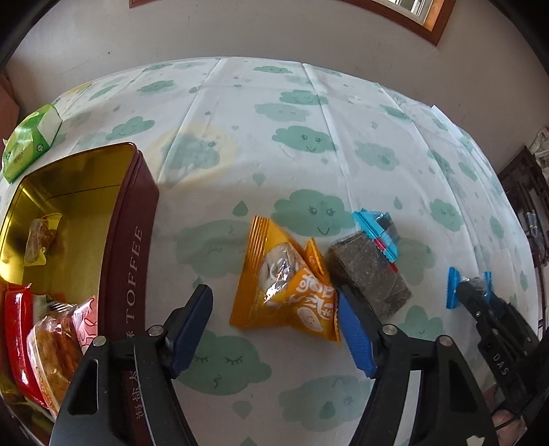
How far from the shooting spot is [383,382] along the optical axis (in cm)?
4.6

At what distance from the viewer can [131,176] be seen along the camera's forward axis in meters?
0.107

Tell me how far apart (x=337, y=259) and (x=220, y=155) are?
13.6cm

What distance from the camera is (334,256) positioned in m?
0.123

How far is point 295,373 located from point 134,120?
312 millimetres

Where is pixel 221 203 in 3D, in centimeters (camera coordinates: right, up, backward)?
(-4.0, 2.3, -15.8)

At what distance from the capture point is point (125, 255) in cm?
9.9

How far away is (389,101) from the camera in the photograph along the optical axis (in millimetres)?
308

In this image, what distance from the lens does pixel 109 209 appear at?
0.142 meters

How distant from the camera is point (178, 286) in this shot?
0.417 ft

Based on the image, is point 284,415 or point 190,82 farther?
point 190,82

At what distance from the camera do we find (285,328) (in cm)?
12.5

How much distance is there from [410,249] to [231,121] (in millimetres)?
223

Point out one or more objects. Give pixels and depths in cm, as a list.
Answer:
- tin (130, 247): 10.6 cm
- orange packet (287, 285): 10.5 cm

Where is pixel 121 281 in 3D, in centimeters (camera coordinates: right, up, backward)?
(-8.3, -2.6, -9.2)

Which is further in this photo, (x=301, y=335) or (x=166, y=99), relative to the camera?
(x=166, y=99)

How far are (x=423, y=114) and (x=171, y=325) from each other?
1.802 ft

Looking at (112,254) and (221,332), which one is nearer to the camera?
(112,254)
